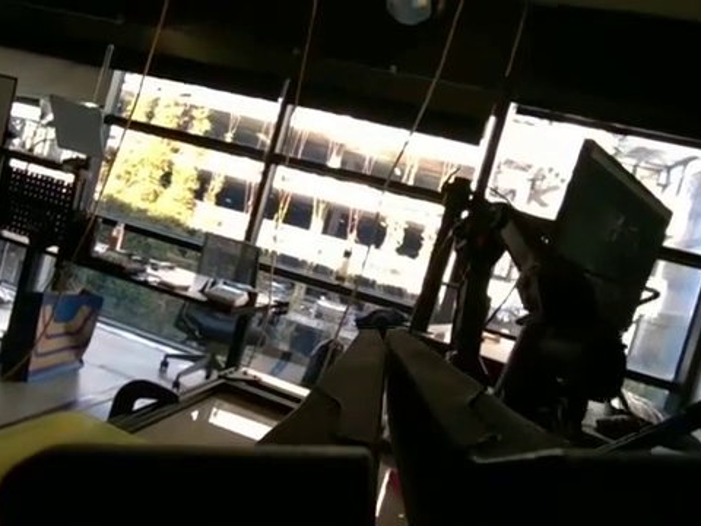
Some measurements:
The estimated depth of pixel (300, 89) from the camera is 3323 mm.
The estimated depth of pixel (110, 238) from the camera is 2565 mm.
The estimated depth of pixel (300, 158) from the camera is 3318 mm.
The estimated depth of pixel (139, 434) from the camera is 559 mm.
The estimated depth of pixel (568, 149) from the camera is 3111 mm.
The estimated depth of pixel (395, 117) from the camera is 3244 mm.
